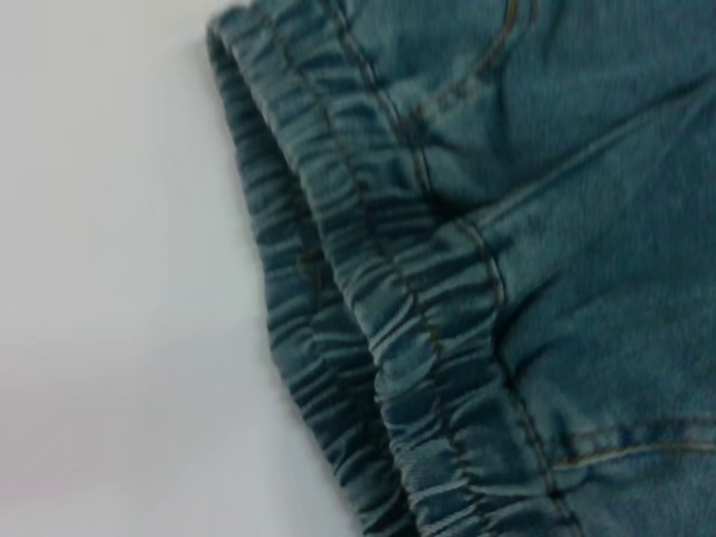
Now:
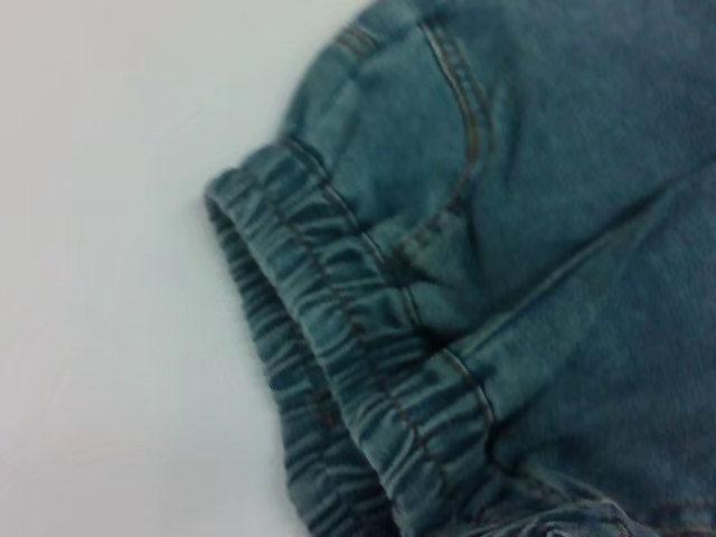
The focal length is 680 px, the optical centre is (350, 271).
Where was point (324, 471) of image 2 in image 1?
[311, 337]
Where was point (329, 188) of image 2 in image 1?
[348, 37]
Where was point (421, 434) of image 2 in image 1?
[420, 301]
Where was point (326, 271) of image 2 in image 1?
[333, 123]
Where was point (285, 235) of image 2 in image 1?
[293, 81]
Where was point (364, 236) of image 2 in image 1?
[380, 92]
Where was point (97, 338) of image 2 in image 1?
[74, 174]
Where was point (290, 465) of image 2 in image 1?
[273, 328]
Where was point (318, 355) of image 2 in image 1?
[314, 208]
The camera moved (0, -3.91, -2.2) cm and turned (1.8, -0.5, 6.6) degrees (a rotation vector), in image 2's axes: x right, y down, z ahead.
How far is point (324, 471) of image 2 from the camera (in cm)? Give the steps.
Match in image 1: (311, 337)
Lens distortion: small
Corrected for the turn = (311, 337) rotated by (-1.8, 0.5, -6.6) degrees = (326, 362)
Shift in y = 362 − 471 = -109 px
Pixels from centre = 362 − 271 = 91 px
Depth = (focal length × move down − pixels from centre × move ahead) / shift = (680 × (-3.91) − 91 × (-2.2)) / (-109) = (-2658.8 − (-200.2)) / (-109) = -2458.6 / (-109) = 22.6 cm
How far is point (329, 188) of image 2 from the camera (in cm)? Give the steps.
Match in image 1: (348, 37)
Lens distortion: small
Corrected for the turn = (348, 37) rotated by (-1.8, 0.5, -6.6) degrees = (329, 62)
Shift in y = 62 − 188 = -126 px
Pixels from centre = 62 − 271 = -209 px
Depth = (focal length × move down − pixels from centre × move ahead) / shift = (680 × (-3.91) − (-209) × (-2.2)) / (-126) = (-2658.8 − 459.8) / (-126) = -3118.6 / (-126) = 24.8 cm
